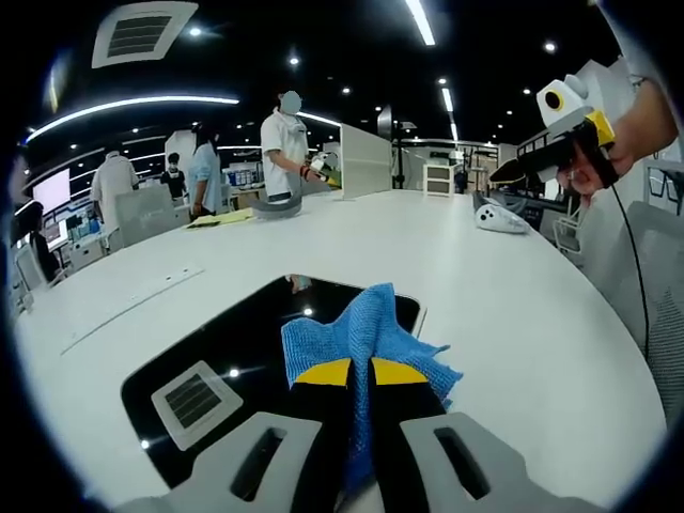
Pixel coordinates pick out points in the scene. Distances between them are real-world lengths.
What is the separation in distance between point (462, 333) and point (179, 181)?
170.81 inches

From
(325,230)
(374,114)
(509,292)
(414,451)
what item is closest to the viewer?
(414,451)

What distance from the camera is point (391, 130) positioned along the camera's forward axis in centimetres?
163.4

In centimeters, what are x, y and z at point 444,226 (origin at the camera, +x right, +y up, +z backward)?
(20.7, 8.4, -49.2)

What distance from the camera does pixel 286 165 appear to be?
50.28 inches

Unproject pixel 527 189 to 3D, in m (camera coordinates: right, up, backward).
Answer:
(2.579, 1.081, -2.519)

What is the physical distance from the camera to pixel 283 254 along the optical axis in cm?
33.7

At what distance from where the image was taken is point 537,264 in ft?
0.89

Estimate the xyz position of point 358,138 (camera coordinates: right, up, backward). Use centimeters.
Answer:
(1.9, 63.3, -103.5)

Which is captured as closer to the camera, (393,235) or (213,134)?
(393,235)

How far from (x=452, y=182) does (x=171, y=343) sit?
54.51 inches

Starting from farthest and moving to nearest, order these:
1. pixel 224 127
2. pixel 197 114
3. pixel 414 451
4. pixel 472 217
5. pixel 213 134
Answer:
1. pixel 224 127
2. pixel 197 114
3. pixel 213 134
4. pixel 472 217
5. pixel 414 451

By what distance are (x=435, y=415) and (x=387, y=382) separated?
0.089ft

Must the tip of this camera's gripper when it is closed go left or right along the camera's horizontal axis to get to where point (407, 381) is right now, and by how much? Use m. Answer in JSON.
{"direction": "right", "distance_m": 0.024}

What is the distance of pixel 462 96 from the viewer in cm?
340.4

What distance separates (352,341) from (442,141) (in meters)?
6.83

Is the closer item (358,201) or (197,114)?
(358,201)

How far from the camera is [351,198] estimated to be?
1065 mm

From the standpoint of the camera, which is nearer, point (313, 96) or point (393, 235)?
point (393, 235)

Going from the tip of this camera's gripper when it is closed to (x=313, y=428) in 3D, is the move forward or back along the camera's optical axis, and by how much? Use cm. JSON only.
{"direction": "back", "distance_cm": 7.1}

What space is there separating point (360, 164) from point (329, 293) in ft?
3.40

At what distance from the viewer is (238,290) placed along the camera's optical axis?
232 mm

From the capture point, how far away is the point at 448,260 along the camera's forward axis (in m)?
0.30

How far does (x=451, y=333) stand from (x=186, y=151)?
6.10 m

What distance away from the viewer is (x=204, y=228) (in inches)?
24.06

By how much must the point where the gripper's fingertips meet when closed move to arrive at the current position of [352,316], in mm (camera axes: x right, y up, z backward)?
(1, 16, -15)

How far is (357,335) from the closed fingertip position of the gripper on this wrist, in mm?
9
